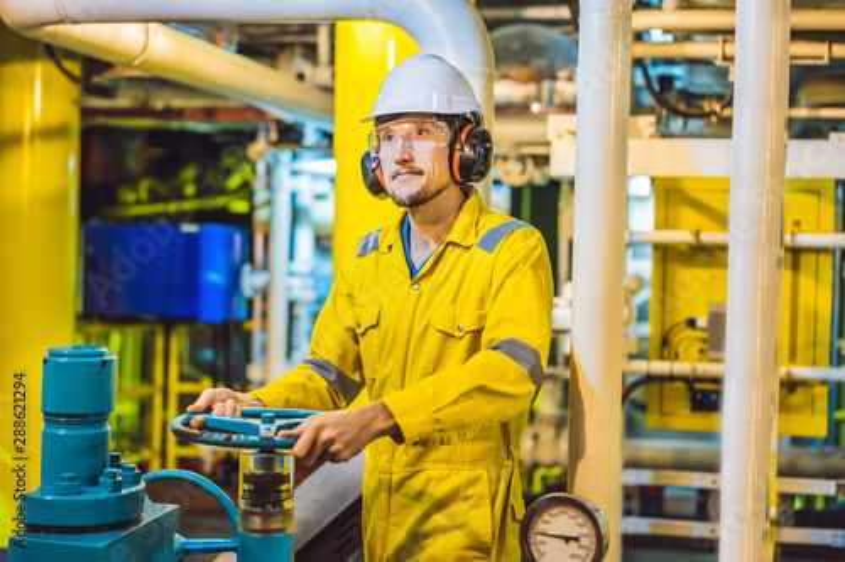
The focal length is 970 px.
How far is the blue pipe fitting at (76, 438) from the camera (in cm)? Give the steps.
Edge pixels: (80, 344), (80, 533)
Physical size ≈ 35.7 cm
Apparent size = 533 - 344 = 189 px
Depth = focal length * physical size / apparent size = 970 * 35.7 / 189 = 183.2 cm
